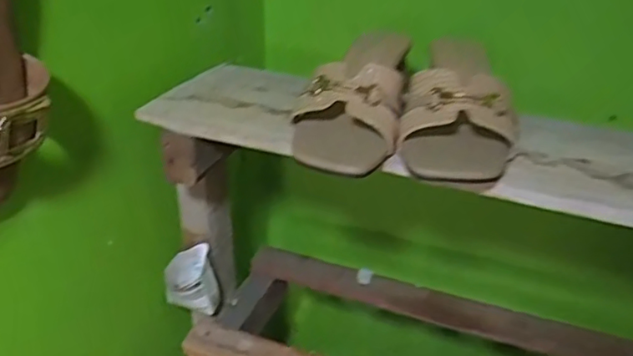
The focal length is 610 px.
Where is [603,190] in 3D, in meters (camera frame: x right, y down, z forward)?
(0.210, 0.009, 0.445)

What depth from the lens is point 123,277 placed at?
26.26 inches

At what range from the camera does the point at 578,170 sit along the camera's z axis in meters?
0.474

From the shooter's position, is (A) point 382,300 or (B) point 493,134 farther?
(A) point 382,300

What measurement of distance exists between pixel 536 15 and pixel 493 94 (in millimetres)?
281

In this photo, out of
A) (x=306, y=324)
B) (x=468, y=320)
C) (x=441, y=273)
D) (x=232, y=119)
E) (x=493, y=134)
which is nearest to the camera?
(x=493, y=134)

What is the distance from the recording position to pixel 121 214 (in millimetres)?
624

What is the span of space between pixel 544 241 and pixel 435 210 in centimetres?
15.3

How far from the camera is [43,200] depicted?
1.730 feet

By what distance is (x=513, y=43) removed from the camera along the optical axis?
0.777m

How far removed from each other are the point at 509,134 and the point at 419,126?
0.232 ft

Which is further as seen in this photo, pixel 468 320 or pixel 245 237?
pixel 245 237

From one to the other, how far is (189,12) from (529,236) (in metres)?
0.498

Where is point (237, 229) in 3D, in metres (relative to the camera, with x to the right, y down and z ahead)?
(-0.119, 0.078, 0.919)

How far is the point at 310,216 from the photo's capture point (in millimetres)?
939

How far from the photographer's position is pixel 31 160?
0.507 metres

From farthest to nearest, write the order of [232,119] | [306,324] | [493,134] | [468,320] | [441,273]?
[306,324] > [441,273] > [468,320] > [232,119] > [493,134]

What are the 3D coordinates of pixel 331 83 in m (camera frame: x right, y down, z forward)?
(0.012, -0.078, 0.498)

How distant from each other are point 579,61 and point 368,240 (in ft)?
1.314

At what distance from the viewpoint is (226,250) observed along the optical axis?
0.731 meters

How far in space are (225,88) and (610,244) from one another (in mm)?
476

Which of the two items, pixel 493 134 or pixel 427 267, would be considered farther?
pixel 427 267

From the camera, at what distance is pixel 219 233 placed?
2.304 feet
